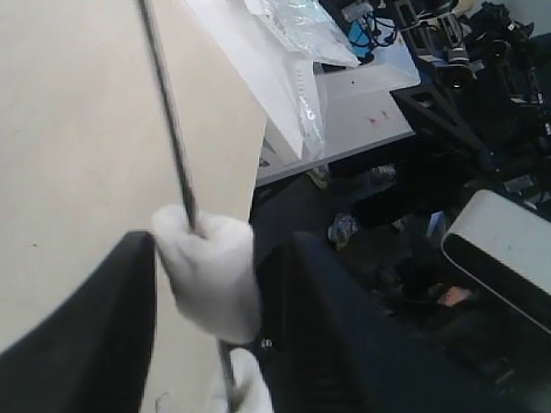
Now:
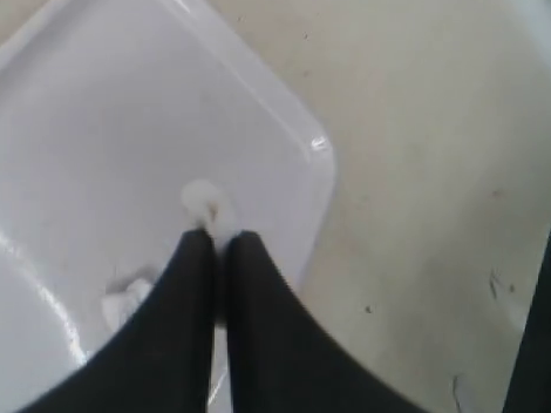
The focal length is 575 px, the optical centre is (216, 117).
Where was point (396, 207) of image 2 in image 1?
[75, 243]
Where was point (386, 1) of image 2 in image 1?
[50, 31]
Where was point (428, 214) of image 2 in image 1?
[114, 241]
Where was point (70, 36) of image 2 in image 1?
out of view
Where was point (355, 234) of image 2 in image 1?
[22, 287]
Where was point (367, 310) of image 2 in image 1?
hidden
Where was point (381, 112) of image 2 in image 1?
[50, 147]
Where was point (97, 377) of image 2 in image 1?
on the gripper
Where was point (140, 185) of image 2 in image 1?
out of view
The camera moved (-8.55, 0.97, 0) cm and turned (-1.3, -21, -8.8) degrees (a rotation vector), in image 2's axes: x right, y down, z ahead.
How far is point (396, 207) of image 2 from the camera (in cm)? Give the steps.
In image 1: (75, 243)
Lens distortion: small
Without the rotation = (75, 243) rotated by (1.3, 21, 8.8) degrees = (272, 220)
Disparity in x = 272 - 396 = -124 px
Pixels from centre = 272 - 216 = 56 px
Depth = (focal length * move right - pixels from centre * move ahead) / disparity = (575 * (-8.55) - 56 * 0) / (-124) = (-4916.25 - 0) / (-124) = -4916.25 / (-124) = 39.6 cm
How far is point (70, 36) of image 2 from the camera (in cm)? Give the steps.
In image 1: out of view, so can't triangulate
Depth by eye ≈ 28.2 cm
